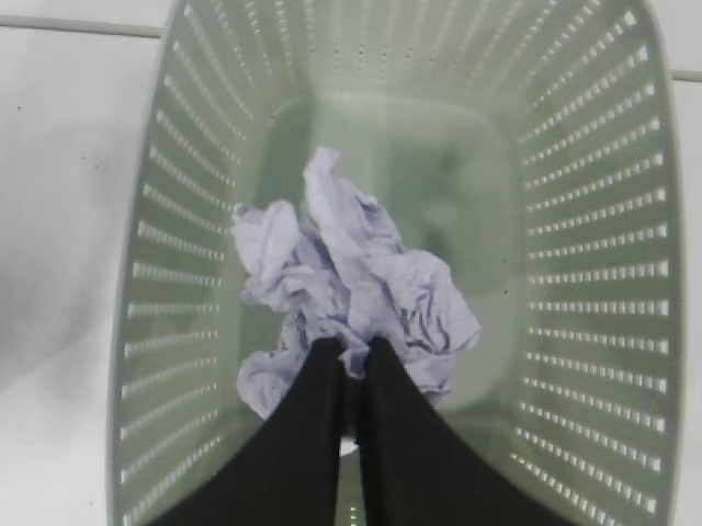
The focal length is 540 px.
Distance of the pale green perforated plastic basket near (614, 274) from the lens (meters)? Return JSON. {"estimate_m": 0.186}
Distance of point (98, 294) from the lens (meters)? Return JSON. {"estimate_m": 0.235}
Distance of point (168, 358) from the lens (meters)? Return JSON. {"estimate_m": 0.180}
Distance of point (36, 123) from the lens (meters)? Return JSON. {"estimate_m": 0.244}
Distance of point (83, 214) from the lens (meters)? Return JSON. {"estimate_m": 0.240}
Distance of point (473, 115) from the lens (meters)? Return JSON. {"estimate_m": 0.252}
